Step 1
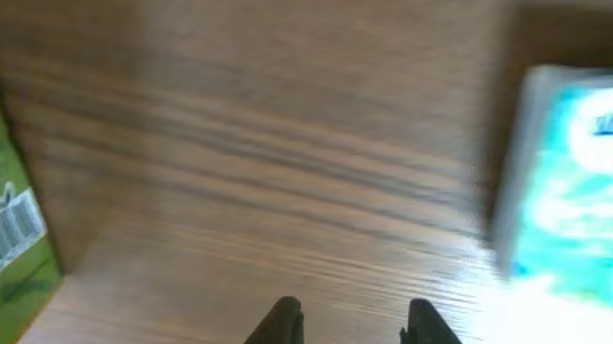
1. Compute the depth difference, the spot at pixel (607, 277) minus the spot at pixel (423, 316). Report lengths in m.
0.068
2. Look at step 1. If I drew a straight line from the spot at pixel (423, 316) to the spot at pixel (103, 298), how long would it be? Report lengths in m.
0.171
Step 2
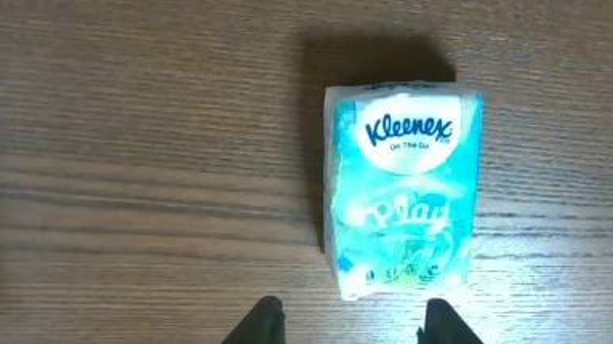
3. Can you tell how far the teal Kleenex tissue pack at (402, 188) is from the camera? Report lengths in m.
0.176
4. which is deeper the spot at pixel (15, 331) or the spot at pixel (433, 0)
spot at pixel (15, 331)
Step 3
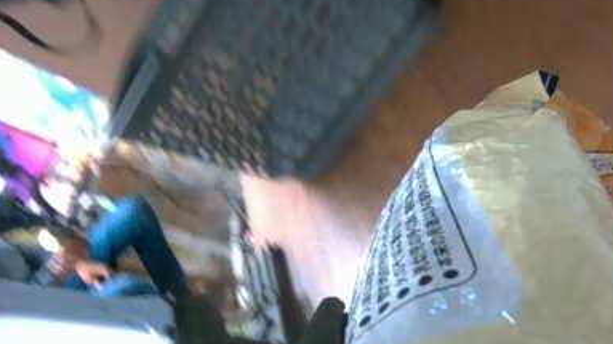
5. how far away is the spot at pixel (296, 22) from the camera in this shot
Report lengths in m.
0.603
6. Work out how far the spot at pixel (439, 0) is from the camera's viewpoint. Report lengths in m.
0.678
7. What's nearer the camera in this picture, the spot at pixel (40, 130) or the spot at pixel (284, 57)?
spot at pixel (284, 57)
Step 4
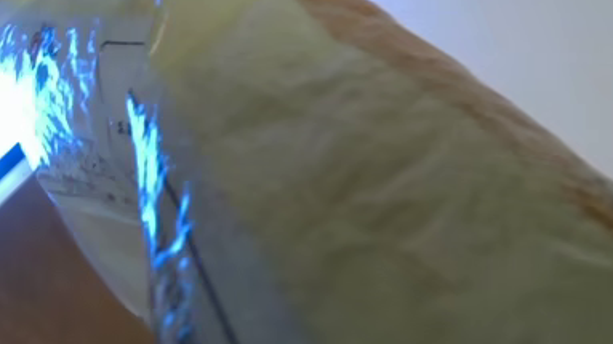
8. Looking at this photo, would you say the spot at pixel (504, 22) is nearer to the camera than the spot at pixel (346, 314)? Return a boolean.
False
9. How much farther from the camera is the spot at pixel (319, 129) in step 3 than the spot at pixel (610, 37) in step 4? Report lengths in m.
0.503
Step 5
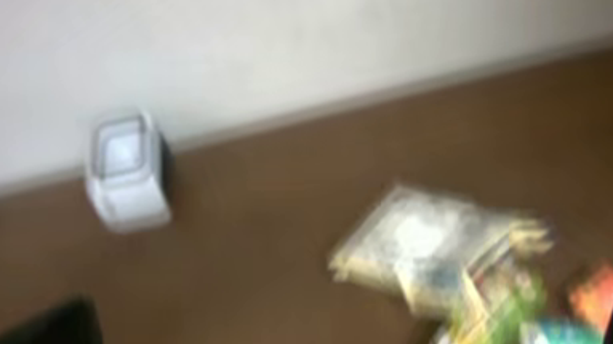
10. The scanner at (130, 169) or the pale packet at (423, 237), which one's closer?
pale packet
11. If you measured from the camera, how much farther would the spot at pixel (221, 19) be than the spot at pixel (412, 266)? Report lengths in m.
0.116
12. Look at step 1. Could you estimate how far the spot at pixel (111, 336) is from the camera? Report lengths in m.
0.229
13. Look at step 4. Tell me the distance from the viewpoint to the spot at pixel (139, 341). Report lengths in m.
0.356
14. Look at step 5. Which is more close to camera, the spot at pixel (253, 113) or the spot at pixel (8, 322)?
spot at pixel (8, 322)
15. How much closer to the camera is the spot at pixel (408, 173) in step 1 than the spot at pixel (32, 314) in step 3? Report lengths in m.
0.301
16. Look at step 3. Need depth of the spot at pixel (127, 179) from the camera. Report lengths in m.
2.453
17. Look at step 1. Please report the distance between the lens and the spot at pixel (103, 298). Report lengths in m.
0.221
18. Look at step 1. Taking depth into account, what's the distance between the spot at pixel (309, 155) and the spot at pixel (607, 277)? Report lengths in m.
0.102
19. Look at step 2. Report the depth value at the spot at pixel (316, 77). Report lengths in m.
0.192
